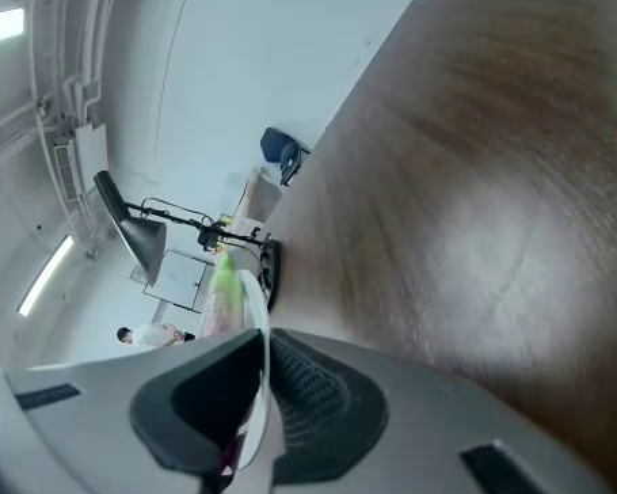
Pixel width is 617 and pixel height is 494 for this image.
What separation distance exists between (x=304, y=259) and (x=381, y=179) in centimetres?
20.1

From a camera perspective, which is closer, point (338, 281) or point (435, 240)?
point (435, 240)

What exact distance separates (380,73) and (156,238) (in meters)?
0.586

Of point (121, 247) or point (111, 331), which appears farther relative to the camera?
point (121, 247)

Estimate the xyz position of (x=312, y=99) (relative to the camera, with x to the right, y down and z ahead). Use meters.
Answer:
(0.094, -1.518, 1.847)

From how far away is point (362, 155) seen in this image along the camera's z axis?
0.328m

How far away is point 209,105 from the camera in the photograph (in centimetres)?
178.5

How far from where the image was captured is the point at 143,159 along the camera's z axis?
218.3cm

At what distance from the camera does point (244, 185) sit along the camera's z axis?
2.333 meters

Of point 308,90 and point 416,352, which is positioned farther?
point 308,90

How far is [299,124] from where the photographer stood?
204.8cm

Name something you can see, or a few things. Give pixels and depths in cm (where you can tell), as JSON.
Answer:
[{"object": "brown wooden table", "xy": [490, 160]}, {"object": "white plate", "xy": [255, 299]}, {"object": "black lamp", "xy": [138, 242], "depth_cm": 35.3}, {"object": "eggplant", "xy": [225, 285]}]

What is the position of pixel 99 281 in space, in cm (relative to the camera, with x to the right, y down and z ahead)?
(-388.4, 75.0, 264.7)

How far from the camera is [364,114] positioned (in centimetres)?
35.5

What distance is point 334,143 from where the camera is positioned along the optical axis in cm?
43.9

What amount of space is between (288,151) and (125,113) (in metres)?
2.210

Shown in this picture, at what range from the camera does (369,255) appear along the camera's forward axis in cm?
25.2

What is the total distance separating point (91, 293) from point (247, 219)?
3622 millimetres
